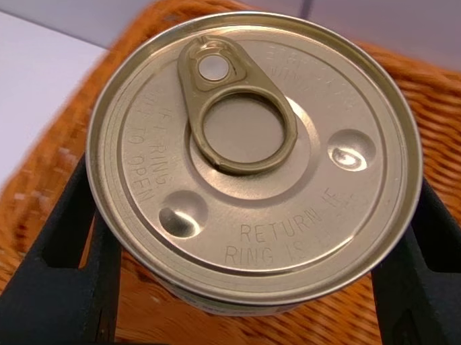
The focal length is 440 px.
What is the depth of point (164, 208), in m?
0.082
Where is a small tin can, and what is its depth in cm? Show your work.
Pixel: (254, 142)
Endpoints: (138, 48), (370, 268)
Size in pixels = sqrt((370 - 138)^2 + (268 - 48)^2) = 320 px
True size ≈ 6.5 cm
Distance from the camera = focal length * true size / size in pixels = 440 * 6.5 / 320 = 8.9 cm
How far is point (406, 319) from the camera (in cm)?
8.2
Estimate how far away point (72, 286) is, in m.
0.078
